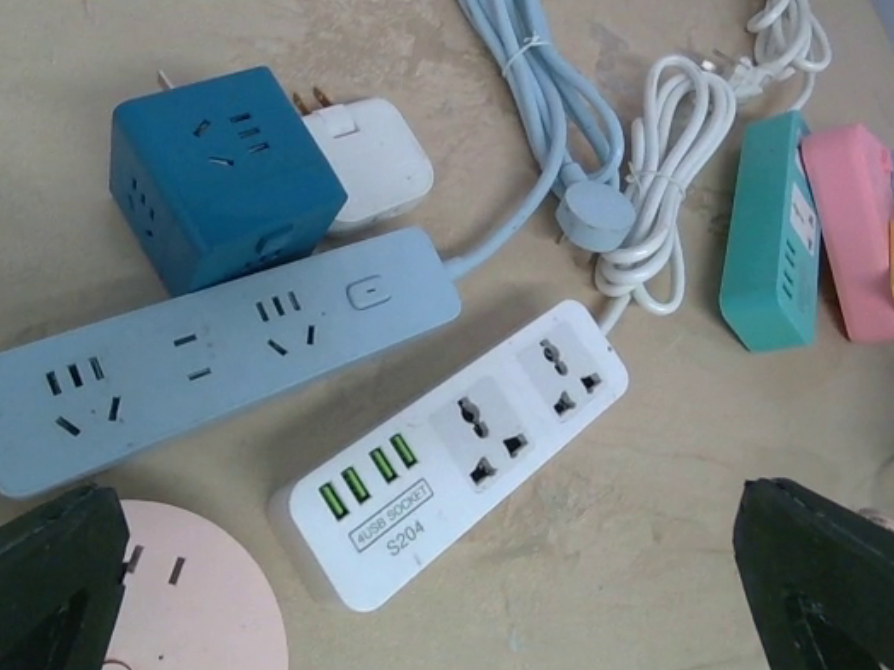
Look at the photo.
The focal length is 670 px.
Sweeping your gaze from the left side of the picture, which of the pink power strip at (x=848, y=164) or the blue charger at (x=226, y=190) would you notice earlier? the blue charger
Relative to the pink power strip, does the gripper go toward or away from it when sliding slightly left in the camera's view? away from
In a depth map from this camera where larger values mean farther, would the blue charger have a larger value than the pink power strip? no
